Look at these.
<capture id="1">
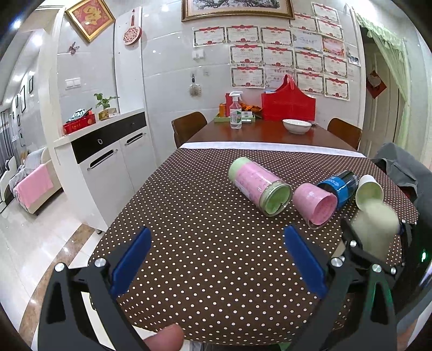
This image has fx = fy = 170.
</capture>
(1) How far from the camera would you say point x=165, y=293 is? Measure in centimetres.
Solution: 17.4 cm
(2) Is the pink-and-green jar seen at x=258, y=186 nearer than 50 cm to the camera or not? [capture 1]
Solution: Yes
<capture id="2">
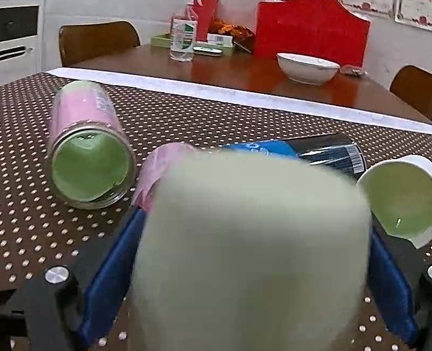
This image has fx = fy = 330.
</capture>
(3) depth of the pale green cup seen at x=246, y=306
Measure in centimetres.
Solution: 8.6 cm
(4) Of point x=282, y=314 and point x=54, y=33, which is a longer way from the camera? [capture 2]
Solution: Point x=54, y=33
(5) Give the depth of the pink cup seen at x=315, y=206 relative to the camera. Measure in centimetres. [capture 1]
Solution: 23.0 cm
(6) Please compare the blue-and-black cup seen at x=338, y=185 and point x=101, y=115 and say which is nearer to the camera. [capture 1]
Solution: The blue-and-black cup seen at x=338, y=185
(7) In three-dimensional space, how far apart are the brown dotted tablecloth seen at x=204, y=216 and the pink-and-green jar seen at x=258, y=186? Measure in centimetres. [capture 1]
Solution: 11.5 cm
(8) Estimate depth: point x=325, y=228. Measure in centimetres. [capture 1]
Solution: 25.1 cm
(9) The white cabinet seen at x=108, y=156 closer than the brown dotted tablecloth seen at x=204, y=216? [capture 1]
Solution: No
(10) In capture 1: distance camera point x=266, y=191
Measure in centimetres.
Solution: 27.1 cm
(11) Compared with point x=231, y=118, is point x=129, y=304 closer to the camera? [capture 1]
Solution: Yes
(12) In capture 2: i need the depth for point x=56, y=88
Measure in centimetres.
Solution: 50.5 cm
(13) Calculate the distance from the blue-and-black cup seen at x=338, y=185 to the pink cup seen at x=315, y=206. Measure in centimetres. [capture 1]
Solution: 8.2 cm
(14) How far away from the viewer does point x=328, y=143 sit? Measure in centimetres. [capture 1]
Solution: 66.3 cm
